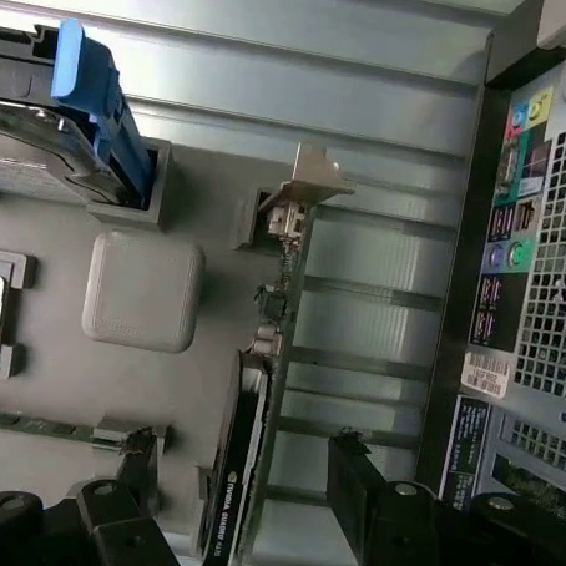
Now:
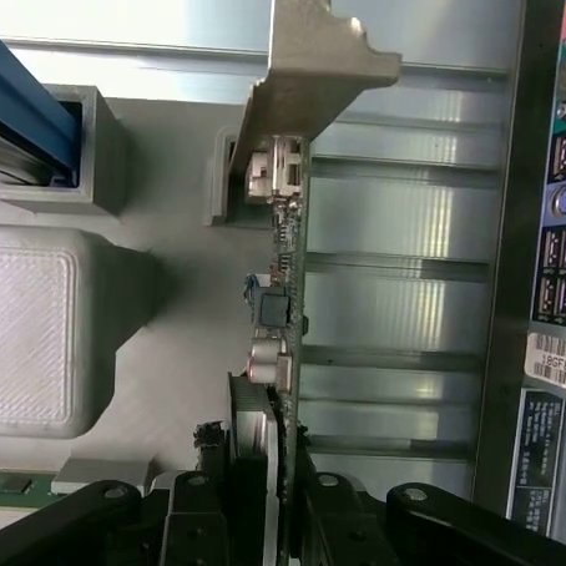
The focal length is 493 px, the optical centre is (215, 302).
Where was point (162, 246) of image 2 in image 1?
hidden
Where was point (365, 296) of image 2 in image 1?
[346, 313]
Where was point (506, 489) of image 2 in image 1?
[441, 473]
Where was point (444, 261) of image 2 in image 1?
[408, 293]
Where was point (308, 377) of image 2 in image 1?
[296, 371]
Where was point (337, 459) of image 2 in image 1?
[313, 438]
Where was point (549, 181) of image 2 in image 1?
[488, 240]
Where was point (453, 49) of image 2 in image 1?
[428, 135]
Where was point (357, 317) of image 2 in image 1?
[338, 329]
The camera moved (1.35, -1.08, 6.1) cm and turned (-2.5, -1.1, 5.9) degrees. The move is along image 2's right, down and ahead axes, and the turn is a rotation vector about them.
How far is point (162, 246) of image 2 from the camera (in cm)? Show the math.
Same point in image 1: hidden, so can't triangulate
Estimated depth ≈ 20.2 cm
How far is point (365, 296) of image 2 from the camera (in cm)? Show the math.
Same point in image 1: (346, 313)
Lens distortion: small
With the camera's turn undone = (346, 313) rotated by (2.5, 1.1, -5.9) degrees = (356, 277)
Parallax in y = 277 − 296 = -19 px
Pixels from centre = 277 − 302 = -25 px
Depth = (focal length × move down − pixels from centre × move ahead) ÷ parallax = (493 × (-1.08) − (-25) × 6.1) ÷ (-19) = (-532.44 − (-152.5)) ÷ (-19) = -379.94 ÷ (-19) = 20.0 cm
